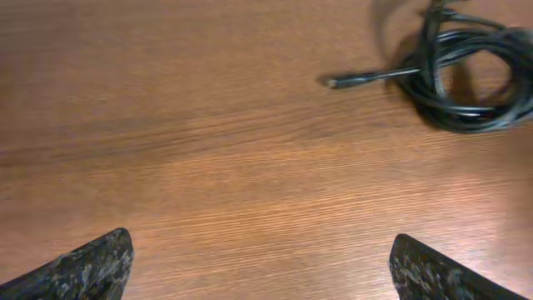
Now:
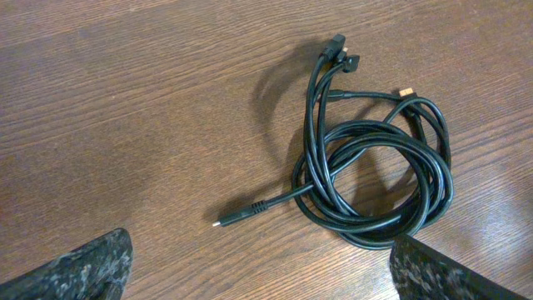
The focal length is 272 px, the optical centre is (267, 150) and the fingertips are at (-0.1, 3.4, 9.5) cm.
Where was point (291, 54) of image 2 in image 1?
out of view
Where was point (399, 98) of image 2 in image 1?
[505, 28]
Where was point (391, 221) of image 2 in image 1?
[485, 109]
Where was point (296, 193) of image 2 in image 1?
[405, 72]
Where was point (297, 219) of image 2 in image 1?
[394, 102]
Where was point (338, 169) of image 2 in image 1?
[443, 64]
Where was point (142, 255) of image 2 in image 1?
[264, 93]
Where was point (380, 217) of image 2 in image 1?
[474, 105]
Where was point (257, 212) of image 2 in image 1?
[368, 80]
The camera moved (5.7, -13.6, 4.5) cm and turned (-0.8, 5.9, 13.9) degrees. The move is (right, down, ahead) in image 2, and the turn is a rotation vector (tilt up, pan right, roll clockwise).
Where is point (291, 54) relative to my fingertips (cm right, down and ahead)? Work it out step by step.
Same point in image 1: out of view, so can't triangulate
Depth ≈ 27.4 cm
Right of the camera = (x - centre x) × depth / focal length = (291 - 267) × 27.4 / 272 = 2.4 cm
Down from the camera = (y - centre y) × depth / focal length = (54 - 150) × 27.4 / 272 = -9.7 cm
From the fingertips = (right, down, depth) - fingertips = (2.4, -9.7, 27.4) - (-0.1, 3.4, 9.5) = (2.5, -13.1, 17.9) cm
Would the fingertips close on that exact spot? no
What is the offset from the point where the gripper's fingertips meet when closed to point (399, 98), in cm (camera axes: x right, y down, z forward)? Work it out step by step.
Same point in image 1: (505, 28)
Lens distortion: small
Corrected for the turn = (505, 28) rotated by (0.8, -5.9, -13.9) degrees = (428, -14)
Parallax in y = -14 - 98 = -112 px
Pixels from centre = -14 - 150 = -164 px
Depth = (focal length × move down - pixels from centre × move ahead) / parallax = (272 × (-13.6) - (-164) × 4.5) / (-112) = (-3699.2 - (-738)) / (-112) = -2961.2 / (-112) = 26.4 cm
Right of the camera ≈ 13.0 cm
Down from the camera ≈ -5.1 cm
From the fingertips = (right, down, depth) - fingertips = (13.0, -5.1, 26.4) - (-0.1, 3.4, 9.5) = (13.1, -8.5, 16.9) cm
Would the fingertips close on that exact spot? no
